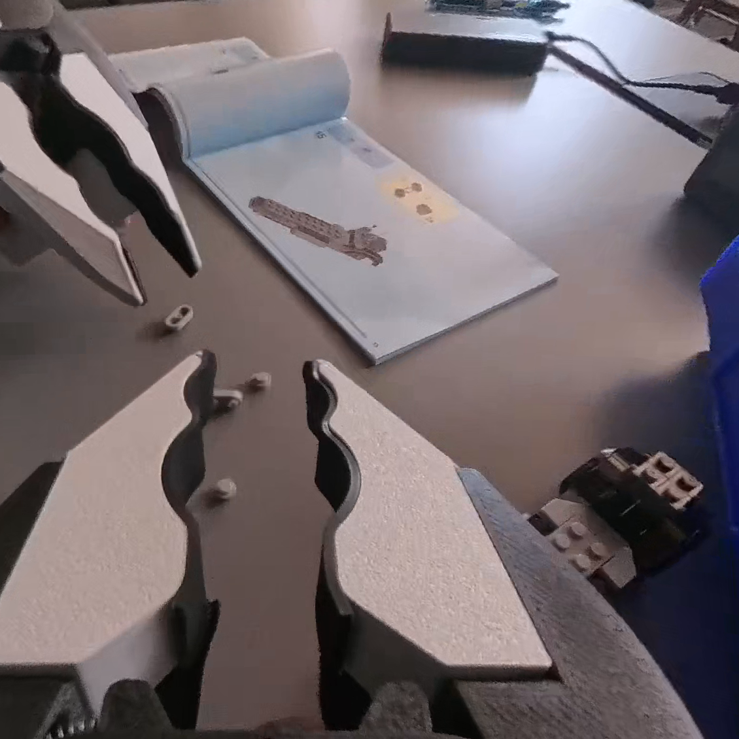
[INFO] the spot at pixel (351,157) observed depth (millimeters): 364
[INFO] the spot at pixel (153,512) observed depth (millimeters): 78
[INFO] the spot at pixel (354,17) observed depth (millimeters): 540
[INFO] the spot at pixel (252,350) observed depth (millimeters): 237
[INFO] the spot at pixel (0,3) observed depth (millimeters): 191
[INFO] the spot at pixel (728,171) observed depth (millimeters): 361
